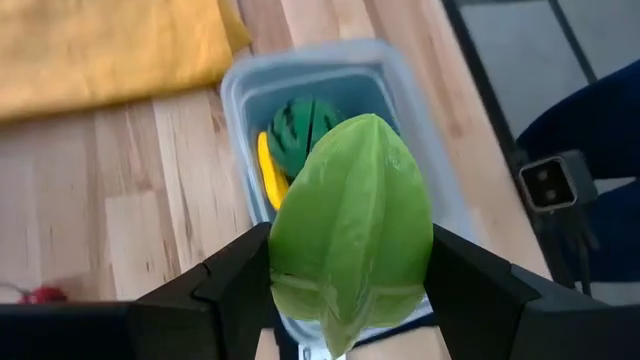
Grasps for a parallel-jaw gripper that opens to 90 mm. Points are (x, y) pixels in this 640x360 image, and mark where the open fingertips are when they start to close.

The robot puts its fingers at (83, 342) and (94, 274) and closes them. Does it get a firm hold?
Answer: No

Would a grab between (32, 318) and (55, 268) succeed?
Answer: Yes

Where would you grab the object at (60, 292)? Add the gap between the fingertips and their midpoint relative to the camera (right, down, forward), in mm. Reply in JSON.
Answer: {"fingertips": [[40, 313], [49, 271]], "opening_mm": 27, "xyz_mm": [-189, 74, 219]}

